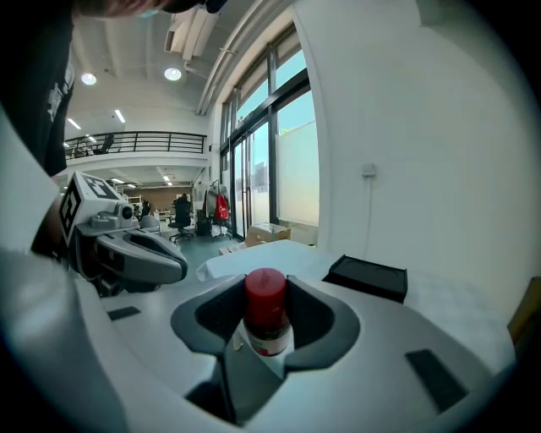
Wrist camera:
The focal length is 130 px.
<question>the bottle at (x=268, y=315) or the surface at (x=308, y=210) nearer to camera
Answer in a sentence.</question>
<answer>It looks like the bottle at (x=268, y=315) is nearer.</answer>
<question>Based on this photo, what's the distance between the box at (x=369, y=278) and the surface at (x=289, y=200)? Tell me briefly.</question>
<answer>Around 4.9 ft, point to point.</answer>
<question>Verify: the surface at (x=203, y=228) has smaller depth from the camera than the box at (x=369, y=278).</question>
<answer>No</answer>
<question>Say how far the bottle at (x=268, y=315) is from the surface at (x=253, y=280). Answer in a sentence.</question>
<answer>My estimate is 0.1 ft.</answer>
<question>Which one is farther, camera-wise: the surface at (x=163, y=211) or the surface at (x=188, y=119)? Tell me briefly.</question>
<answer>The surface at (x=163, y=211), I'd say.</answer>
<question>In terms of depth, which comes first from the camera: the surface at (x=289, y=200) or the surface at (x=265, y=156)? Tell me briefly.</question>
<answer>The surface at (x=289, y=200).</answer>
